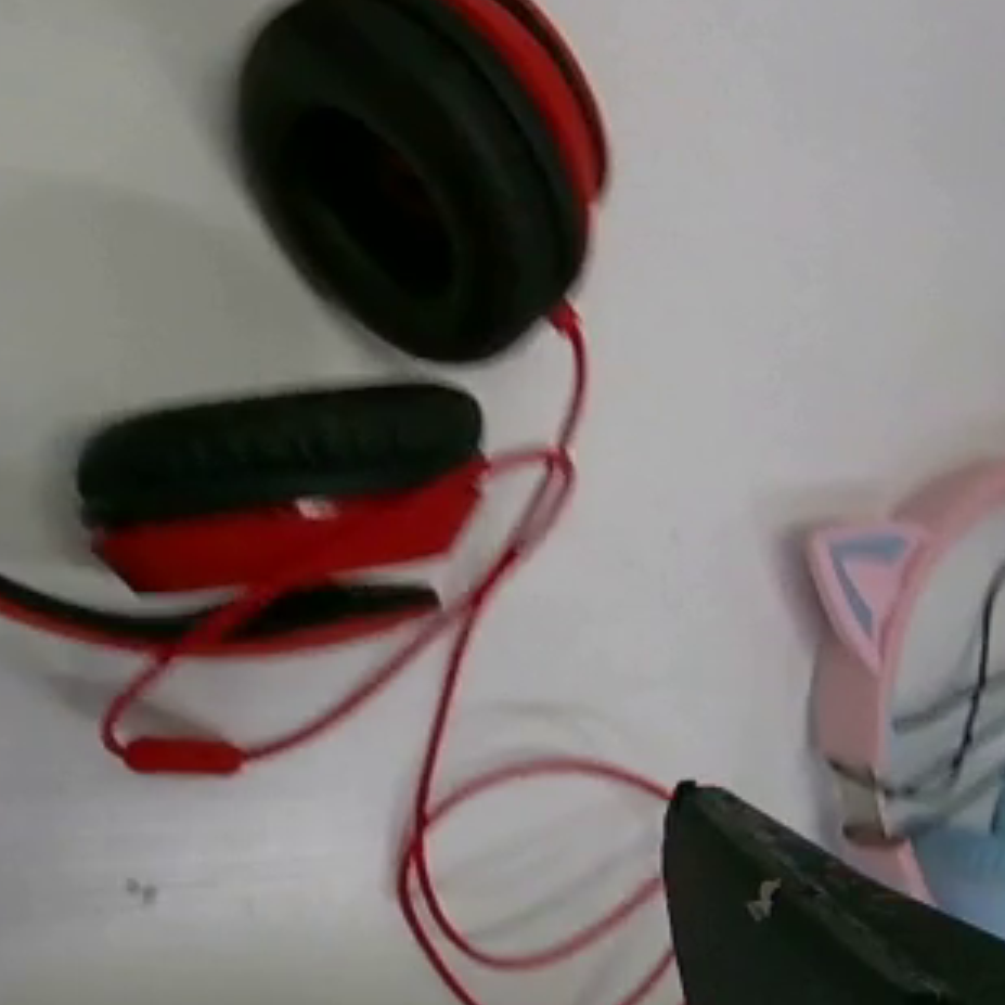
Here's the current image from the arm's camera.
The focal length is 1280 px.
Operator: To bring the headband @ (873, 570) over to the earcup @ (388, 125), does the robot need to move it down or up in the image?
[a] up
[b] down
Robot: [a] up
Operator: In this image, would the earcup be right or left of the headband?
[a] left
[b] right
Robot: [a] left
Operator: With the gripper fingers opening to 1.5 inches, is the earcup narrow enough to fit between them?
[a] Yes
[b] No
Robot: [b] No
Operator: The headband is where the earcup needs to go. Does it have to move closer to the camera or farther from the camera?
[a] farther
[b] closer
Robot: [a] farther
